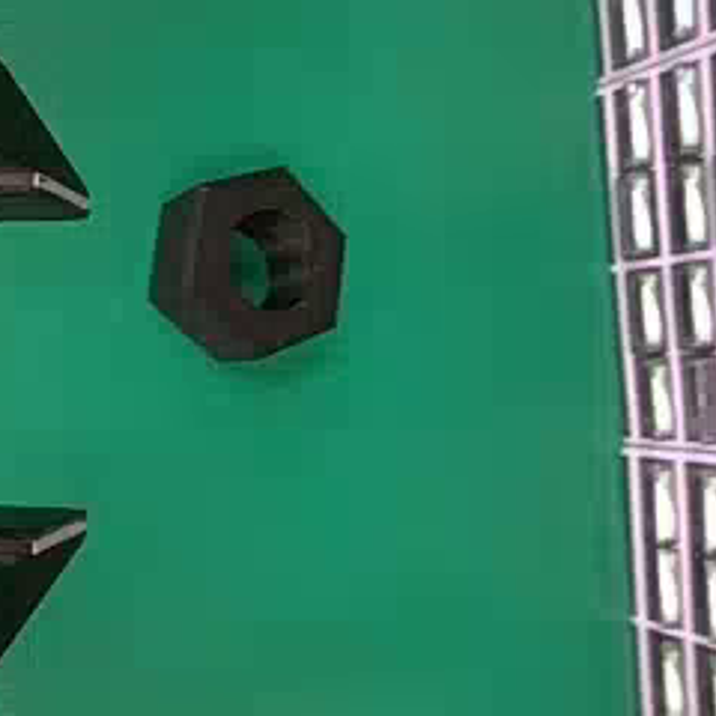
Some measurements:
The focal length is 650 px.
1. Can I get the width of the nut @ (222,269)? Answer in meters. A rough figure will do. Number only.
0.09
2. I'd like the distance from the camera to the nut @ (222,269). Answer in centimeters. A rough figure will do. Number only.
30
